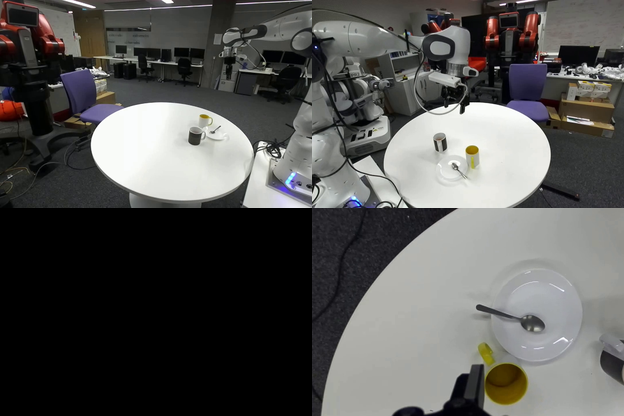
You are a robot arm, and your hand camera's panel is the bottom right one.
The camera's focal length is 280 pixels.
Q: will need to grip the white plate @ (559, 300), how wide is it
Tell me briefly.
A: The white plate @ (559, 300) measures 191 mm across.
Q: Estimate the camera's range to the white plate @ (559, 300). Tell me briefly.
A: The depth at the white plate @ (559, 300) is 574 mm.
